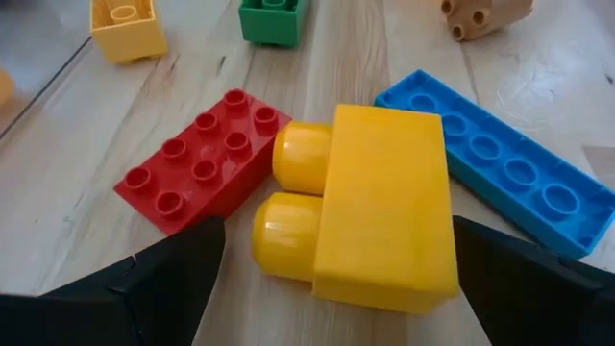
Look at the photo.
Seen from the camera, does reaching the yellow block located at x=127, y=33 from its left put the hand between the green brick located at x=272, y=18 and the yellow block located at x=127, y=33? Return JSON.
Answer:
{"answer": "no"}
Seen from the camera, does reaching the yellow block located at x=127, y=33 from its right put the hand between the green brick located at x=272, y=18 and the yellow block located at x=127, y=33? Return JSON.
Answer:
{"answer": "yes"}
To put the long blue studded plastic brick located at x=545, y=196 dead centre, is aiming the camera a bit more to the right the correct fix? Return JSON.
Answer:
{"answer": "yes"}
